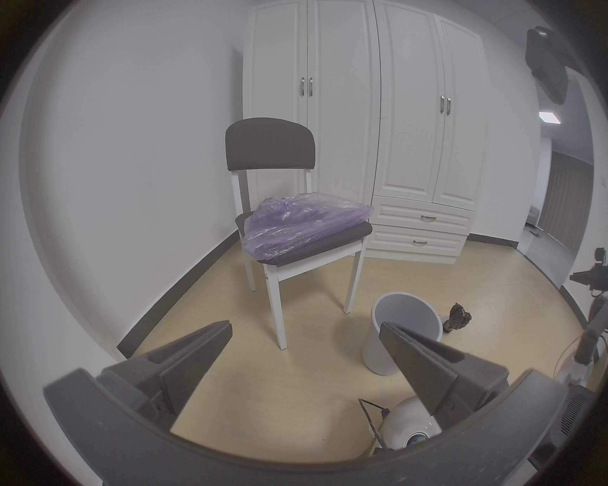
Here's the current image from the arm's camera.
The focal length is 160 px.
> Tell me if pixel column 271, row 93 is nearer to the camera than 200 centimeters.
Yes
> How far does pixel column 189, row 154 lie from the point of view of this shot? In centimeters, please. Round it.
~72 centimeters
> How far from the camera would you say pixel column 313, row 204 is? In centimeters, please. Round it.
~54 centimeters
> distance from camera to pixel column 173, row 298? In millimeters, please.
~692 millimeters
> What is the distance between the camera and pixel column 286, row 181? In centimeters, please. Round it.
~97 centimeters
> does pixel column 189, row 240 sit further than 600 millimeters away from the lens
Yes
